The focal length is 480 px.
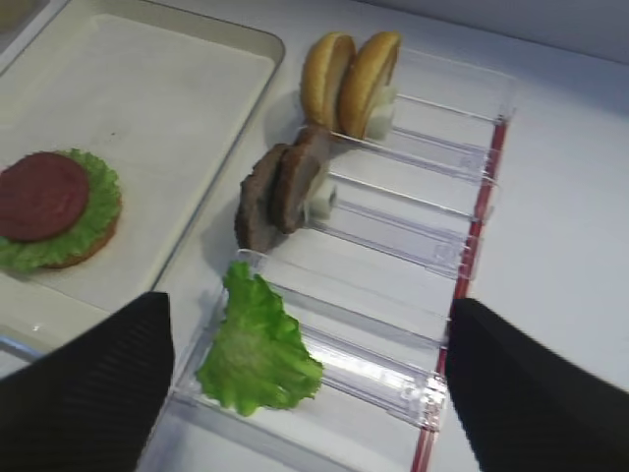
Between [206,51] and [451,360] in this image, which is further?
[206,51]

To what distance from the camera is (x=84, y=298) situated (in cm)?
38.8

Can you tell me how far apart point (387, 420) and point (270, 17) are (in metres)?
0.431

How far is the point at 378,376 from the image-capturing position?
14.09 inches

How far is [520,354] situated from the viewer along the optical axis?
0.294ft

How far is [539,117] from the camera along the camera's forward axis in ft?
1.544

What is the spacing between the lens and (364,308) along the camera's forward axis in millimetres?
383

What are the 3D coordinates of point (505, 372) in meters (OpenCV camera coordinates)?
(0.035, 0.028, 0.091)

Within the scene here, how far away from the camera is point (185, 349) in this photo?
0.370 meters

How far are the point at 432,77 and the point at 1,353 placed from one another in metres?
0.457

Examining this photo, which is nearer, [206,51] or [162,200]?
[162,200]

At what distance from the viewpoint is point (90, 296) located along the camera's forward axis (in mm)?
388

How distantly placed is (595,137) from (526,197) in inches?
4.00

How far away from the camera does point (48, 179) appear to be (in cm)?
40.6

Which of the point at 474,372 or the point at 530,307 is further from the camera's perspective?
the point at 530,307

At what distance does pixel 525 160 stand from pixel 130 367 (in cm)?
42.8

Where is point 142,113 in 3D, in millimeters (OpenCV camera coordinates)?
(-172, -106, 475)

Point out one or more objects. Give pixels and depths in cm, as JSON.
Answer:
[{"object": "lettuce", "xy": [257, 350], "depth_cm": 30.7}]
